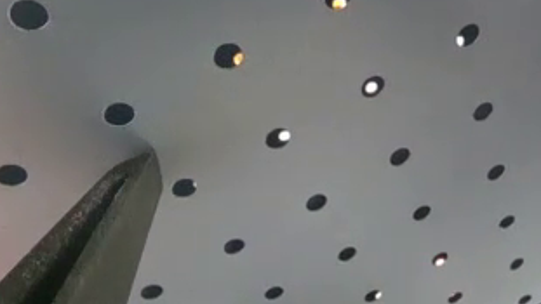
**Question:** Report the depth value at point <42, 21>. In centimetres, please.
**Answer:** 10.3 cm

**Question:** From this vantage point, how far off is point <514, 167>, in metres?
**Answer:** 0.160 m

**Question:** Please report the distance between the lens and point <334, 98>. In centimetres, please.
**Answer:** 12.9 cm

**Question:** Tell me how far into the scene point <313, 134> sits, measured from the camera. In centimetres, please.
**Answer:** 13.4 cm

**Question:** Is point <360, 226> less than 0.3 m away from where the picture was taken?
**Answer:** Yes

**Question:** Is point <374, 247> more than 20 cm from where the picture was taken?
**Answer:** No

